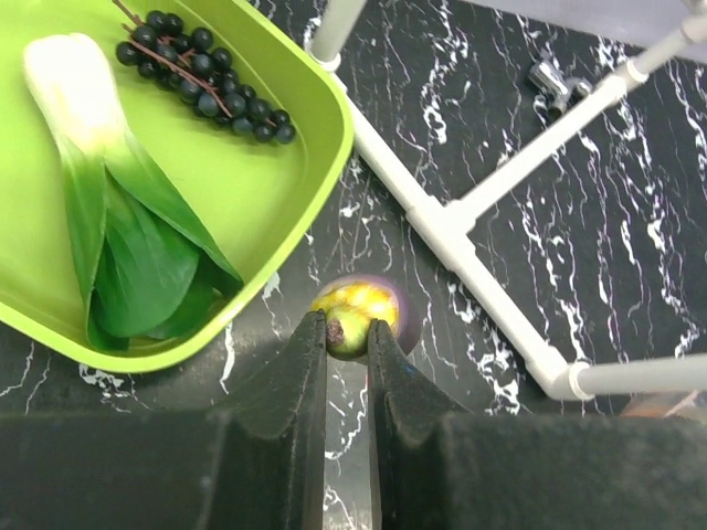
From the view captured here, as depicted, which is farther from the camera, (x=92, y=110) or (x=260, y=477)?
(x=92, y=110)

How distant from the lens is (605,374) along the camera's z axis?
39.8cm

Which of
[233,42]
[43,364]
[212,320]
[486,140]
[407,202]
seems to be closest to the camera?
[212,320]

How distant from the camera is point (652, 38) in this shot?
677 mm

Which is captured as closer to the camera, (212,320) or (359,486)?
(212,320)

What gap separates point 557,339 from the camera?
0.490 meters

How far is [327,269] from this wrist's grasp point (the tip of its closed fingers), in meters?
0.275

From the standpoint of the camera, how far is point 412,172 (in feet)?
1.586

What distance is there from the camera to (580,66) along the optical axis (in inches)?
24.53

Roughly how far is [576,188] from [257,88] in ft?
1.244

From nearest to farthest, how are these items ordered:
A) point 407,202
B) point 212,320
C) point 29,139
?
1. point 212,320
2. point 29,139
3. point 407,202

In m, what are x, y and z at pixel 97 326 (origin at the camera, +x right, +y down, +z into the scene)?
(-0.159, 0.038, 0.296)

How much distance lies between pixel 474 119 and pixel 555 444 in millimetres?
544

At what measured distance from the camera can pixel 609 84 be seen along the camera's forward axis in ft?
1.937

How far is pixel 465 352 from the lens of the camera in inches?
17.67

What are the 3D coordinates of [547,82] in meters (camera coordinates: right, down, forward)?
(0.231, -0.217, 0.566)

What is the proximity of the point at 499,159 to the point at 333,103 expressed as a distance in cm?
23.3

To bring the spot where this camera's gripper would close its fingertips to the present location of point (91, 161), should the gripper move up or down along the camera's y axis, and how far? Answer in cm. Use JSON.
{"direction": "up", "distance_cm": 8.8}

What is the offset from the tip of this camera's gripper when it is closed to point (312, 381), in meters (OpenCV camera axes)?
(-0.006, 0.004, -0.055)

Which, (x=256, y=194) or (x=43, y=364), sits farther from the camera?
(x=256, y=194)

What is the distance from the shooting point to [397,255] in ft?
1.481

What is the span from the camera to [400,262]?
17.75 inches

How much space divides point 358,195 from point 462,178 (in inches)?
4.84

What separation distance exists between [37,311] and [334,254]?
228 mm

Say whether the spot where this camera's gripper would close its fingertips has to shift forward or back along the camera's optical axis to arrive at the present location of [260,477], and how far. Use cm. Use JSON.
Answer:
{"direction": "back", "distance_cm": 10.0}

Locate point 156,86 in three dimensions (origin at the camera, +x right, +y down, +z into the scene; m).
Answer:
(-0.168, -0.152, 0.407)

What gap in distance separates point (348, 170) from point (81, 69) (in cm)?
22.9
